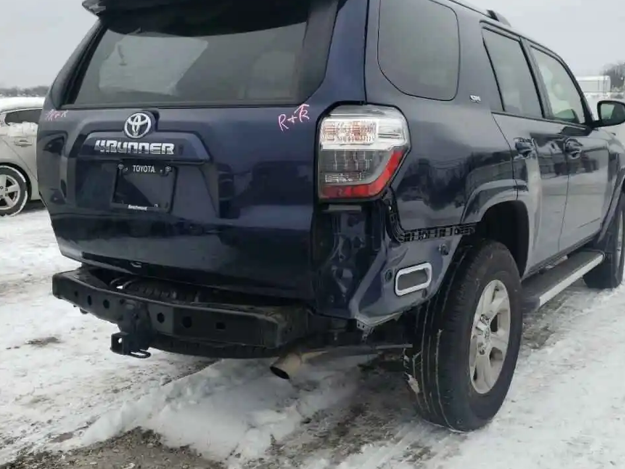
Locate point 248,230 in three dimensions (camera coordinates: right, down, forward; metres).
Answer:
(-0.23, -0.01, 2.36)

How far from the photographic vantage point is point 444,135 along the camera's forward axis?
2.55m

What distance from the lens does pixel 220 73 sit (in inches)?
102

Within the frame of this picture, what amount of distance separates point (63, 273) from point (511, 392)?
7.84ft

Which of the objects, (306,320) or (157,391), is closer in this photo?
(306,320)

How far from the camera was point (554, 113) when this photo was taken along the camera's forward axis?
13.4 ft

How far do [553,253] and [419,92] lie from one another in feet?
6.34

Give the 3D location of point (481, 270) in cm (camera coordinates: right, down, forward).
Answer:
(76, 16, 284)

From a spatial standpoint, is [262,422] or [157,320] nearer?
[157,320]

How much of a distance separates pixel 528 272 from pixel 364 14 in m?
1.87

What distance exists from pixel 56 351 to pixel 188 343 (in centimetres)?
194

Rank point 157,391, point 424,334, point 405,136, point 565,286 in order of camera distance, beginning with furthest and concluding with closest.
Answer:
point 565,286 → point 157,391 → point 424,334 → point 405,136

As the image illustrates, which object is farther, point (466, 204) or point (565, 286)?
point (565, 286)

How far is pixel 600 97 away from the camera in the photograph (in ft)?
84.2

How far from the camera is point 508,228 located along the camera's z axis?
3.31 meters

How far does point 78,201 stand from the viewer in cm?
285

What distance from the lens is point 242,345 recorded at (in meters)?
2.57

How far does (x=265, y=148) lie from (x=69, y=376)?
2256 mm

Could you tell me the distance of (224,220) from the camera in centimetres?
241

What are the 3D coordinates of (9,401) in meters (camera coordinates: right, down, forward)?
(-1.60, 0.89, 3.51)

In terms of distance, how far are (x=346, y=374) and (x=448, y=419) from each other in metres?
0.93

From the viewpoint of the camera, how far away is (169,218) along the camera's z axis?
8.32 feet

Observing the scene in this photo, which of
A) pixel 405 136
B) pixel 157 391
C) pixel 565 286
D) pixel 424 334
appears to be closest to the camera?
pixel 405 136
